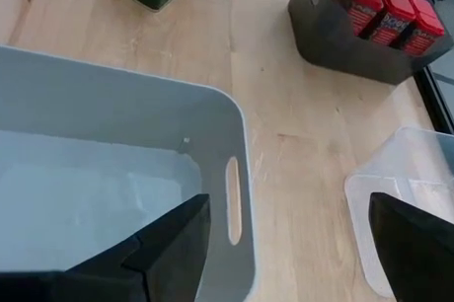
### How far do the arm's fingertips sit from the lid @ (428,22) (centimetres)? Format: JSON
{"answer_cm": 39.7}

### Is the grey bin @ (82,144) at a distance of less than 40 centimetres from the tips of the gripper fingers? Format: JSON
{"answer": true}

